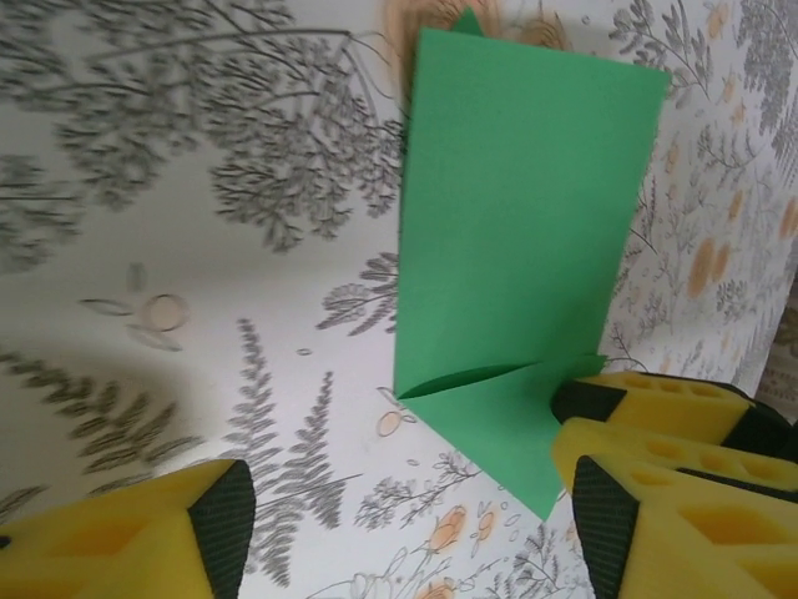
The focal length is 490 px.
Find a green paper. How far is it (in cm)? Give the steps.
Location: (533, 137)
Edges: (493, 366), (546, 48)
Apparent size = sqrt((546 - 493)^2 + (366 - 48)^2) = 322 px
Physical size: about 9.6 cm
Depth = focal length * physical size / apparent size = 490 * 9.6 / 322 = 14.6 cm
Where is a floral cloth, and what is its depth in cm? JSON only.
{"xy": [201, 150], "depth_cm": 8.8}
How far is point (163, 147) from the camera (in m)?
0.084
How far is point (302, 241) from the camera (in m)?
0.107
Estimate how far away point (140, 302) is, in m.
0.088
